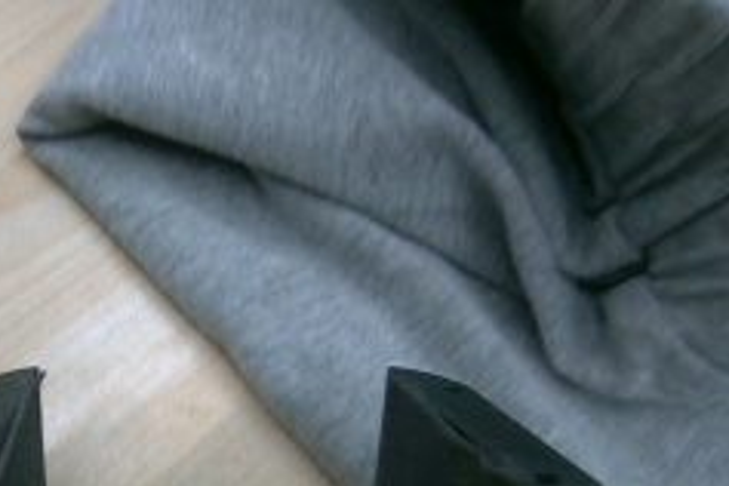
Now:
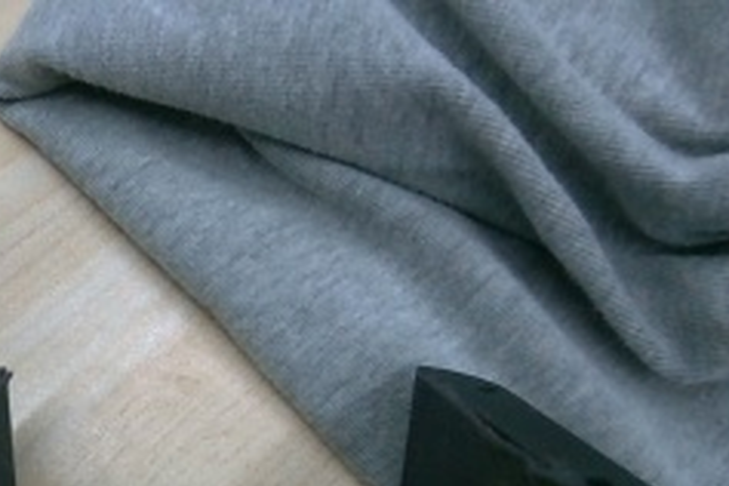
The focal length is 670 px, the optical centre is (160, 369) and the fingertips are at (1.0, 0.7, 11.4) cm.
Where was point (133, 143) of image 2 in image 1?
[157, 186]
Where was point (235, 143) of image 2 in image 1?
[250, 190]
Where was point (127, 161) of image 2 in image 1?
[151, 204]
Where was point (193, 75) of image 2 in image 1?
[228, 116]
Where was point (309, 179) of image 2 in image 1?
[319, 228]
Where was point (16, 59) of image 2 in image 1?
[56, 98]
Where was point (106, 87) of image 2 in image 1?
[141, 127]
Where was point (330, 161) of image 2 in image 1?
[344, 207]
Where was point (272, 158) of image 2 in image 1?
[285, 205]
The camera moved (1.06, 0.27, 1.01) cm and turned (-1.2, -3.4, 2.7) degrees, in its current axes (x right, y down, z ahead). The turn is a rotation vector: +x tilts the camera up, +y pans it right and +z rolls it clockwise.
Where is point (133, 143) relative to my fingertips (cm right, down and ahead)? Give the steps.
Same point in image 1: (157, 186)
Lens distortion: small
With the camera's turn undone = (157, 186) rotated by (1.2, 3.4, -2.7) degrees = (188, 170)
Shift in x = 188 - 133 = 55 px
Pixels from centre = 188 - 160 = 28 px
Depth = (focal length * move right - pixels from centre * move ahead) / shift = (670 * 1.06 - 28 * 1.01) / 55 = (710.2 - 28.28) / 55 = 681.92 / 55 = 12.4 cm
Right of the camera = (x - centre x) * depth / focal length = (133 - 160) * 12.4 / 670 = -0.5 cm
Down from the camera = (y - centre y) * depth / focal length = (143 - 369) * 12.4 / 670 = -4.2 cm
From the fingertips = (right, down, depth) - fingertips = (-0.5, -4.2, 12.4) - (1.0, 0.7, 11.4) = (-1.5, -4.9, 1.0) cm
Would closing now pinch that exact spot? no
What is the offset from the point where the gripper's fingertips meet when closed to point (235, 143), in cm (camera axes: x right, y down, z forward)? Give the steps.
Same point in image 1: (250, 190)
Lens distortion: small
With the camera's turn undone = (250, 190) rotated by (1.2, 3.4, -2.7) degrees = (282, 168)
Shift in x = 282 - 235 = 47 px
Pixels from centre = 282 - 160 = 122 px
Depth = (focal length * move right - pixels from centre * move ahead) / shift = (670 * 1.06 - 122 * 1.01) / 47 = (710.2 - 123.22) / 47 = 586.98 / 47 = 12.5 cm
Right of the camera = (x - centre x) * depth / focal length = (235 - 160) * 12.5 / 670 = 1.4 cm
Down from the camera = (y - centre y) * depth / focal length = (143 - 369) * 12.5 / 670 = -4.2 cm
From the fingertips = (right, down, depth) - fingertips = (1.4, -4.2, 12.5) - (1.0, 0.7, 11.4) = (0.4, -4.9, 1.1) cm
Would closing now pinch that exact spot? no
